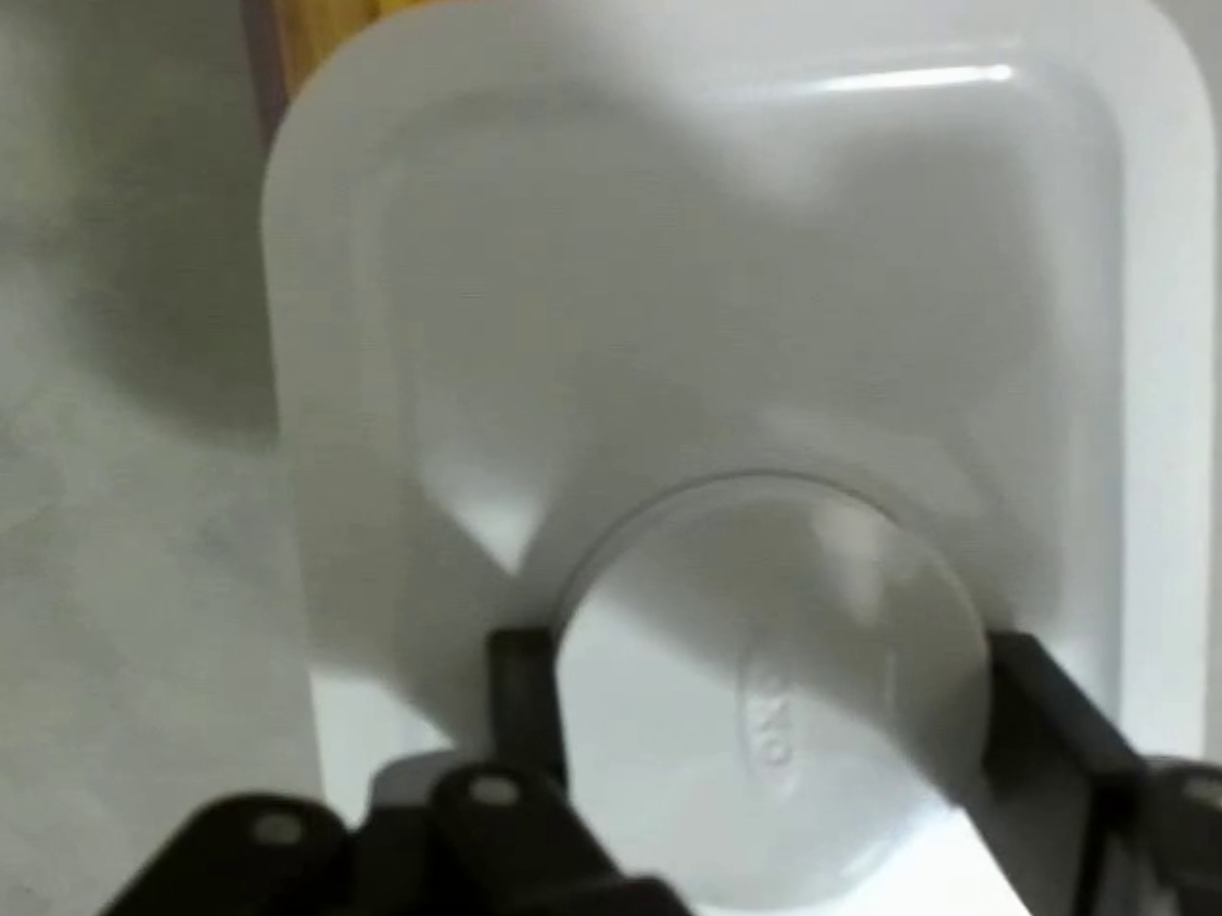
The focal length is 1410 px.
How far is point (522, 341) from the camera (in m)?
0.158
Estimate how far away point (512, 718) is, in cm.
13.9
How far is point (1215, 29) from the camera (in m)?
0.300
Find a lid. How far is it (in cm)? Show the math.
Position in the image: (741, 241)
Edges: (295, 490), (1207, 490)
Size in the image = 1207 - 295 = 912 px
Physical size ~ 10.5 cm
Depth = focal length * physical size / size in the image = 1410 * 10.5 / 912 = 16.2 cm
